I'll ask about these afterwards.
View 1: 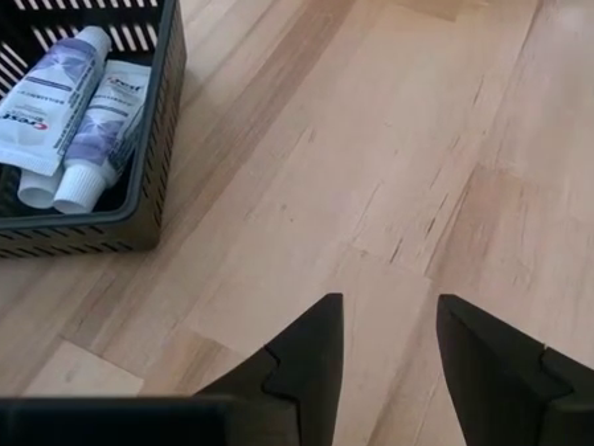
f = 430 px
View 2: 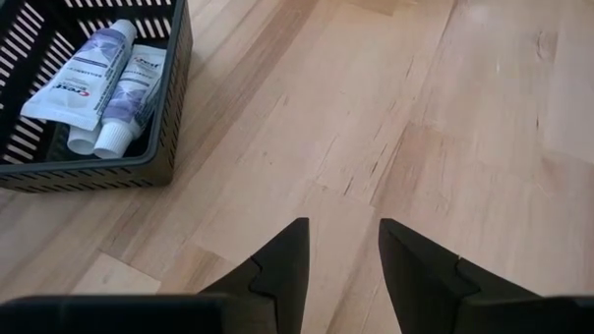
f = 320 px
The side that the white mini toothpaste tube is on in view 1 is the left.
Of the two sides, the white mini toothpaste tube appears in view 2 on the left.
